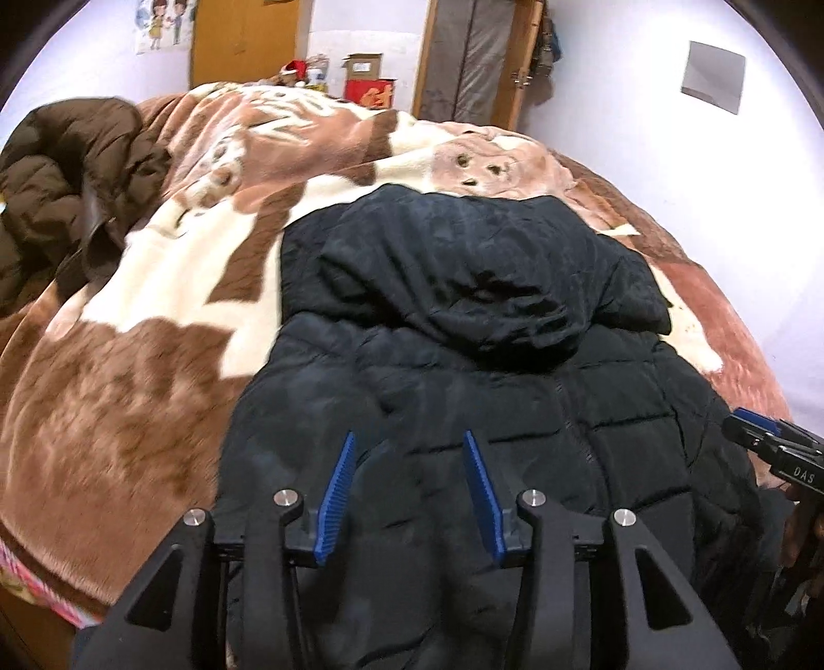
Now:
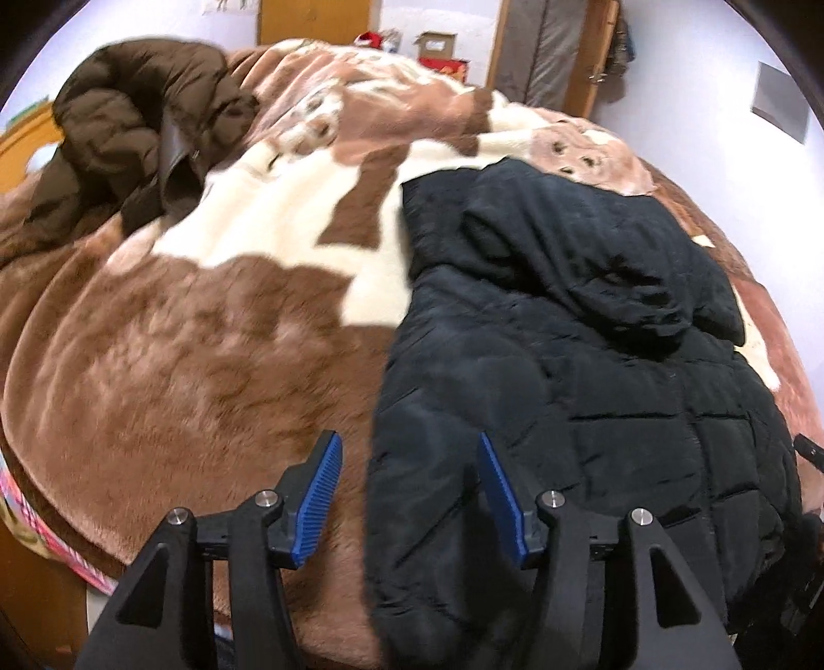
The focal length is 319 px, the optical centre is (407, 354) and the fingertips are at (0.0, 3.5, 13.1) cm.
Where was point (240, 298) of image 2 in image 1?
[144, 360]
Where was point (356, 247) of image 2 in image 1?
[239, 300]
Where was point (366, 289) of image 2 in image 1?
[243, 342]
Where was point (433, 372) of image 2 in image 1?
[264, 420]
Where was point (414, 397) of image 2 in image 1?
[247, 444]
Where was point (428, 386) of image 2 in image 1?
[259, 434]
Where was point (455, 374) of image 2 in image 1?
[283, 421]
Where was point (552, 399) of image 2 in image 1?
[389, 435]
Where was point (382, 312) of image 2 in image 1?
[254, 363]
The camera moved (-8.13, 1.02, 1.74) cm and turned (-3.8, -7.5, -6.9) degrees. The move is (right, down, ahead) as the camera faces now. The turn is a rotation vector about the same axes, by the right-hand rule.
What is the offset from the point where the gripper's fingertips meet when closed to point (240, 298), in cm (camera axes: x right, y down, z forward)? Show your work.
Same point in image 1: (144, 360)
Lens distortion: too large to triangulate
Estimated depth ≈ 25.7 cm
Right of the camera ≈ -15.2 cm
Down from the camera ≈ -5.1 cm
Offset = (right, down, depth) - fingertips = (-15.2, -5.1, 25.7) - (0.0, 3.5, 13.1) = (-15.2, -8.6, 12.6) cm
Would closing now pinch that exact spot? no
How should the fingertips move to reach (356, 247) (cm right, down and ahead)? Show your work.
Same point in image 1: (239, 300)
Lens distortion: too large to triangulate
Estimated depth ≈ 31.4 cm
Right of the camera ≈ -5.3 cm
Down from the camera ≈ -11.1 cm
Offset = (right, down, depth) - fingertips = (-5.3, -11.1, 31.4) - (0.0, 3.5, 13.1) = (-5.3, -14.6, 18.3) cm
Would closing now pinch that exact spot? no
